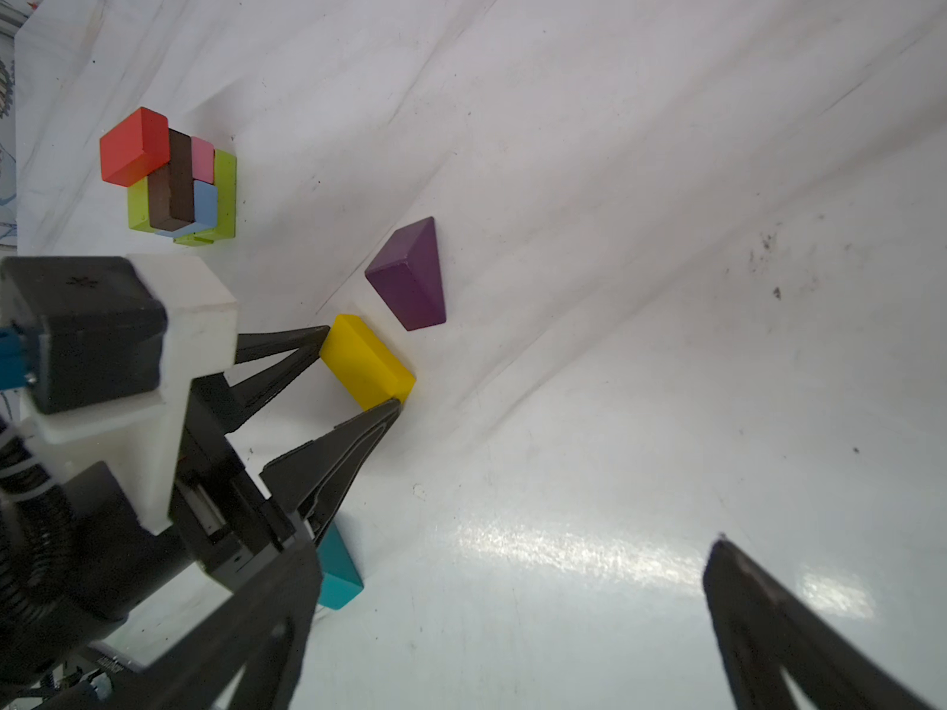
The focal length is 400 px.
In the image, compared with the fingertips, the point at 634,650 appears lower.
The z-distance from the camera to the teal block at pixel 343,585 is 243 millimeters.
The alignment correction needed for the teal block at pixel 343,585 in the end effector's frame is 99 millimeters to the left and 149 millimeters down.
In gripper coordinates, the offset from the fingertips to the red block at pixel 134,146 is 245 millimeters to the left, 74 millimeters up and 229 millimeters forward.
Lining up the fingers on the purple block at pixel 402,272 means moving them 52 millimeters to the left and 23 millimeters up.
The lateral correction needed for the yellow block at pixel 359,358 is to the left.
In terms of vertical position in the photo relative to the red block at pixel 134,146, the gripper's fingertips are further down.
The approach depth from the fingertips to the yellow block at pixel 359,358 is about 141 millimeters.
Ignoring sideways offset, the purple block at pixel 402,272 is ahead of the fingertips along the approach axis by 133 millimeters.
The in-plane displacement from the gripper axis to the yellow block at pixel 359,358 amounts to 85 millimeters to the left and 28 millimeters down.
